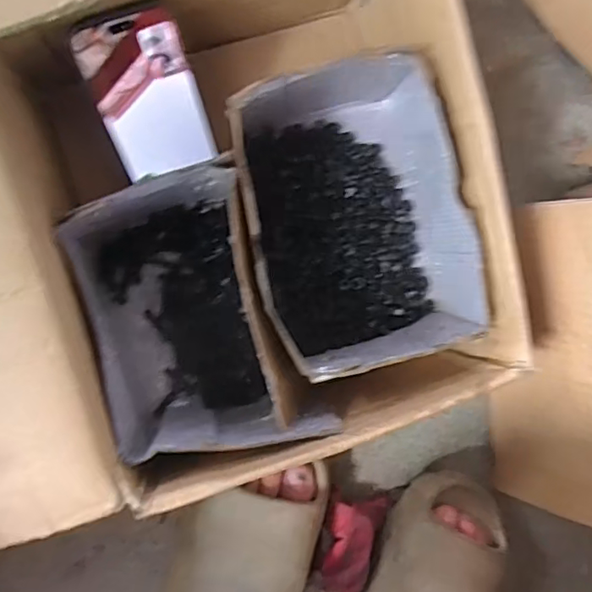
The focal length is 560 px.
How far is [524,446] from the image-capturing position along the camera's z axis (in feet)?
1.60

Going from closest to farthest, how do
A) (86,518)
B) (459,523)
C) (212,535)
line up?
(86,518) → (212,535) → (459,523)

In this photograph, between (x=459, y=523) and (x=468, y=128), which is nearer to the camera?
(x=468, y=128)

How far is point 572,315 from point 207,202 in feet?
0.99

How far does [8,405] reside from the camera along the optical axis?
1.111 ft

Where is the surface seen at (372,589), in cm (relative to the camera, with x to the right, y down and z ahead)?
(6.7, 25.7, 48.6)

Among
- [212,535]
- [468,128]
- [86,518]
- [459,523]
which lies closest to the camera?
[86,518]

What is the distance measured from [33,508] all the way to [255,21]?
1.241 feet

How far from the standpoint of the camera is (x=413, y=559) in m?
0.47

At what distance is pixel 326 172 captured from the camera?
0.47 metres

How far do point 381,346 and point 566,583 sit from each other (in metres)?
0.34

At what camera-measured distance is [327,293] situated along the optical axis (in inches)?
18.26

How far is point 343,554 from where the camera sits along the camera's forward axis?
0.48 metres

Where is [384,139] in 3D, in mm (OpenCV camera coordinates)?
(76, -134, 477)

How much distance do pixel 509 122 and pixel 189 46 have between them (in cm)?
29.3

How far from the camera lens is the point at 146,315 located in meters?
0.46

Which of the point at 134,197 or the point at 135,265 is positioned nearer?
the point at 134,197

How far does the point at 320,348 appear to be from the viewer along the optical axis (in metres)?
0.45

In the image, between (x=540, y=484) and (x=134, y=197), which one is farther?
(x=540, y=484)

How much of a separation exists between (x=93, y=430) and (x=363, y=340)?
0.22m

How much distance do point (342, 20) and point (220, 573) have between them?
0.46 metres

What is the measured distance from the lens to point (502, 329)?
400mm

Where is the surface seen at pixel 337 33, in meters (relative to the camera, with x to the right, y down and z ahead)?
(0.034, -0.219, 0.463)
